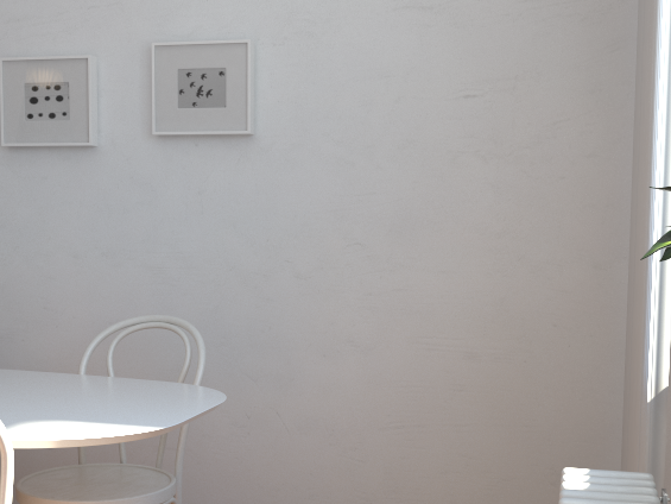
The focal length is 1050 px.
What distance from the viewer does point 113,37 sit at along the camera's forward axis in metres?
3.29

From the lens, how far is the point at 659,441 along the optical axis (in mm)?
1785

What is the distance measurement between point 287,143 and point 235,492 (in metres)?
1.09

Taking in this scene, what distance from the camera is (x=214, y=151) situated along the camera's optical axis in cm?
322

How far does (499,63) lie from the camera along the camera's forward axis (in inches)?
119

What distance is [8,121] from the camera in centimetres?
333

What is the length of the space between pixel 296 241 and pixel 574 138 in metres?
0.85

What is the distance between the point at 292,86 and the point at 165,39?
1.40ft

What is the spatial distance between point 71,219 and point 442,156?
1.19 metres

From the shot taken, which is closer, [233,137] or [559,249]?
[559,249]

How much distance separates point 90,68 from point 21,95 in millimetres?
248

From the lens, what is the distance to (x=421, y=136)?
10.1ft

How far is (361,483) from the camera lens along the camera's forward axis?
3138 millimetres

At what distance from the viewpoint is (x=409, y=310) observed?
3.09 meters

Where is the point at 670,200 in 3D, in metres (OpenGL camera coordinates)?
(0.56, 0.08, -1.78)

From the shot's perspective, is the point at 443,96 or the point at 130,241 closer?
the point at 443,96

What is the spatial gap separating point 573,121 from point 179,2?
122 cm

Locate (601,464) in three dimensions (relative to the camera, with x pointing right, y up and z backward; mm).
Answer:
(757, -603, -2976)

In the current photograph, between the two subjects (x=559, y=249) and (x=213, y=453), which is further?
(x=213, y=453)

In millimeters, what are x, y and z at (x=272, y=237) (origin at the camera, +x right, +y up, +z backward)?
(-190, 44, -3183)

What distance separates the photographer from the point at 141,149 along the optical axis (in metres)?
3.27
